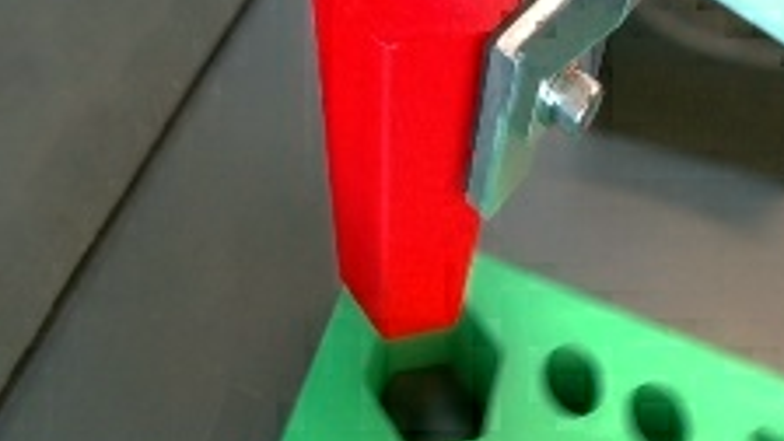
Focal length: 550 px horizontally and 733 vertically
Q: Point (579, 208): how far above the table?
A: 0 millimetres
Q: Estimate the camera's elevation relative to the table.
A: 239 millimetres
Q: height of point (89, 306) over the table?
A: 0 millimetres
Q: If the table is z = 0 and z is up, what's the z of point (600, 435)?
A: 50 millimetres
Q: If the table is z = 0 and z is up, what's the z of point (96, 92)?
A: 34 millimetres
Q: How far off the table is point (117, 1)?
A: 50 millimetres
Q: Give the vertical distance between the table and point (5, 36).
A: 74 millimetres
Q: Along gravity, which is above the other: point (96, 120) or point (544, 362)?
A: point (544, 362)
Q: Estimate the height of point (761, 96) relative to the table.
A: 42 millimetres
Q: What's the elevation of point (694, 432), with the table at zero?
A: 50 millimetres
